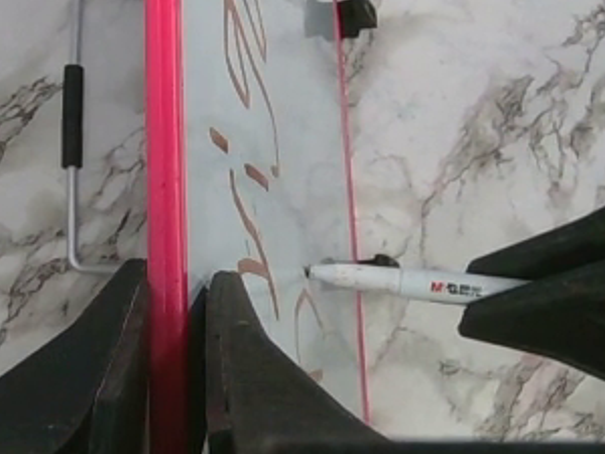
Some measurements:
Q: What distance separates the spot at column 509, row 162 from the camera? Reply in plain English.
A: The camera is 20.0 inches from the spot at column 509, row 162.
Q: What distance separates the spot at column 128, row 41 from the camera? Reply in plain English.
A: The camera is 16.1 inches from the spot at column 128, row 41.
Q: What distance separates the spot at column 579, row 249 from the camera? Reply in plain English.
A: The camera is 9.4 inches from the spot at column 579, row 249.
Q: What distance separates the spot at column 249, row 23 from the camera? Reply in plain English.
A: The camera is 7.8 inches from the spot at column 249, row 23.
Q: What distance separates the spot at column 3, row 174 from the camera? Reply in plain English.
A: The camera is 14.4 inches from the spot at column 3, row 174.
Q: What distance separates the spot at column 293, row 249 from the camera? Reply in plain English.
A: The camera is 9.3 inches from the spot at column 293, row 249.
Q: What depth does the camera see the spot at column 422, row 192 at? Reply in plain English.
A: 18.7 inches or so.
